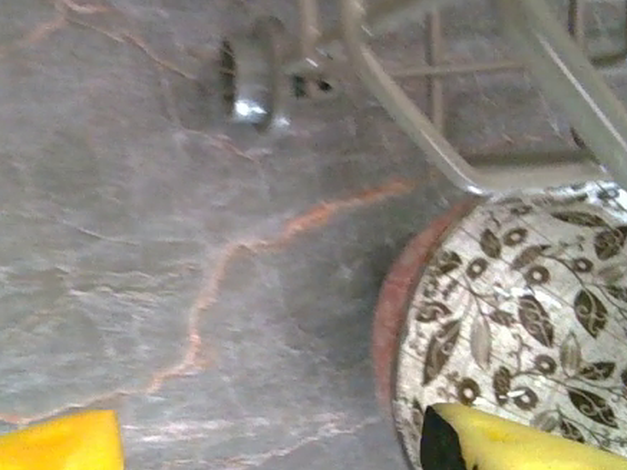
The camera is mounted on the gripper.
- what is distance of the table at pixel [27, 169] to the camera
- The table at pixel [27, 169] sits about 0.167 m away.
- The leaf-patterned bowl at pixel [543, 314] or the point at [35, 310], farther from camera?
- The leaf-patterned bowl at pixel [543, 314] is the more distant one.
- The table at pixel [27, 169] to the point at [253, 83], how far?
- approx 0.075 m
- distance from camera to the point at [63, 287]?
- I'd say 0.175 m.
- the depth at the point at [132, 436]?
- The depth is 0.189 m.
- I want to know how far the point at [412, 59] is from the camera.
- It's roughly 0.217 m from the lens.
